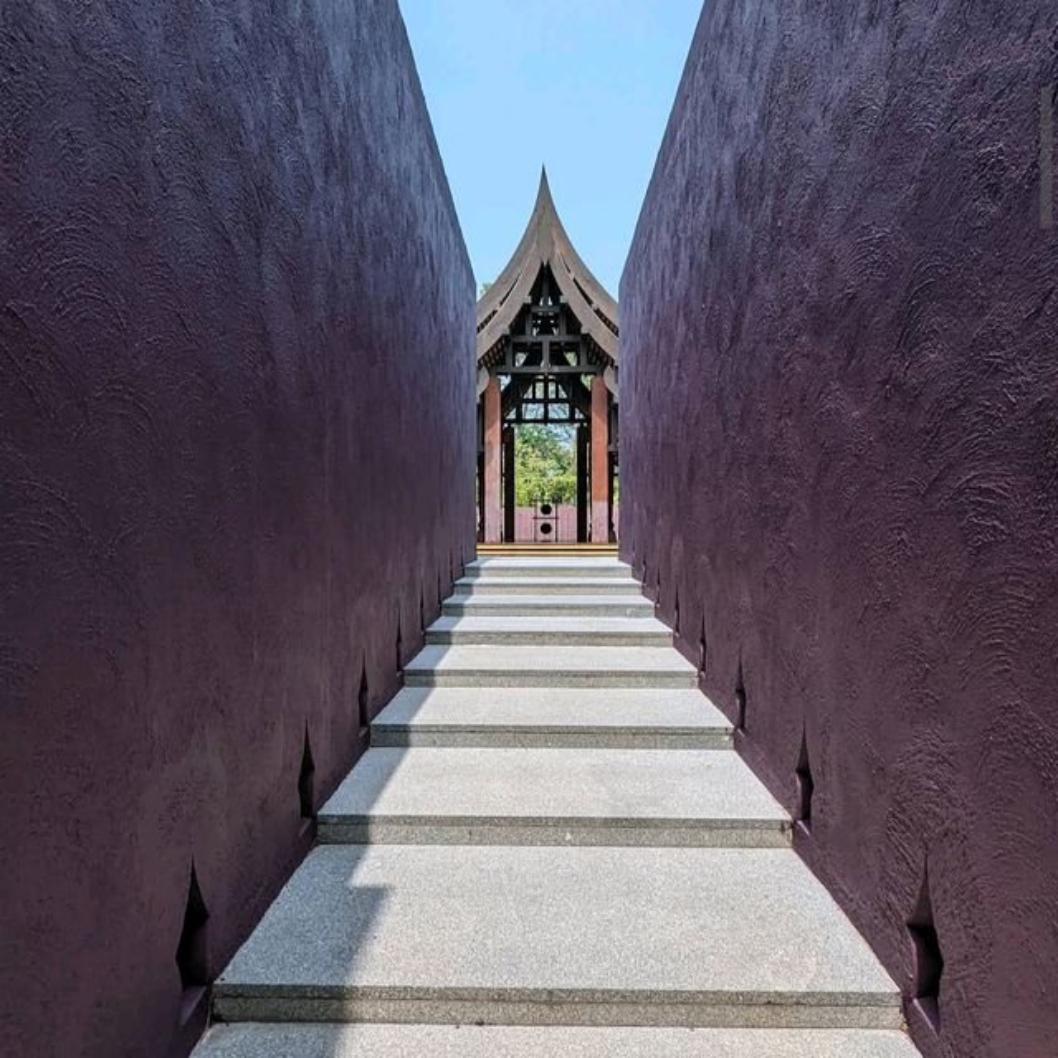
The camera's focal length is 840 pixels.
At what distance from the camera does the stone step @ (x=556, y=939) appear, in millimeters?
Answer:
about 3420 millimeters
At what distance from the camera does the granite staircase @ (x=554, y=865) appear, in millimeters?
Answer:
about 3809 millimeters
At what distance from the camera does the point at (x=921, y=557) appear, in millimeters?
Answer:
about 3139 millimeters
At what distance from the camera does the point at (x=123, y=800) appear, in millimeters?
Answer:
about 2884 millimeters
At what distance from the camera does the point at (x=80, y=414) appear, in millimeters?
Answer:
about 2785 millimeters
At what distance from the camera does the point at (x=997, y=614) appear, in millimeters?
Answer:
about 2893 millimeters
